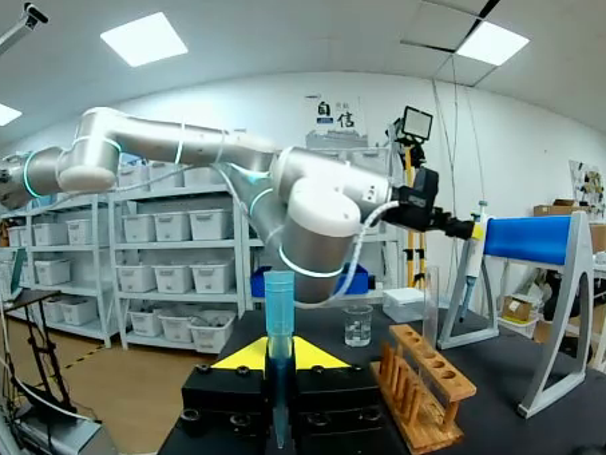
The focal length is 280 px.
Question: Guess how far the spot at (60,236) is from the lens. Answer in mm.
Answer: 2132mm

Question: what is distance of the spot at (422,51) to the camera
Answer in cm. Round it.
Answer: 215cm

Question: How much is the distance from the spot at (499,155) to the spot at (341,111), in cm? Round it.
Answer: 194cm

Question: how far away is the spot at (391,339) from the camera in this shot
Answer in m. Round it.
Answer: 0.60m

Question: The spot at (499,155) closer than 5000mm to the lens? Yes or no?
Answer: yes

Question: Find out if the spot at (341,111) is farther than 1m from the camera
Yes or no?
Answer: yes

